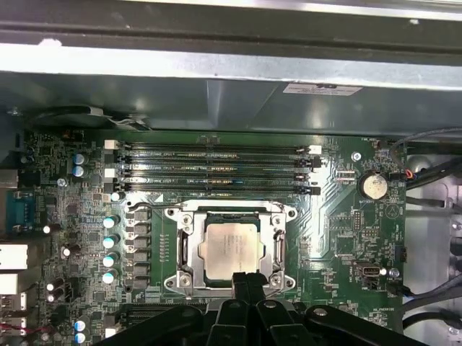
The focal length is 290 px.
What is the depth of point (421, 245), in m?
0.25
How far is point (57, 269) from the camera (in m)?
0.22
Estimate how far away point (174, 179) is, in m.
0.22
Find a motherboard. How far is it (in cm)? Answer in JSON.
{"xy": [128, 225], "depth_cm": 21.8}
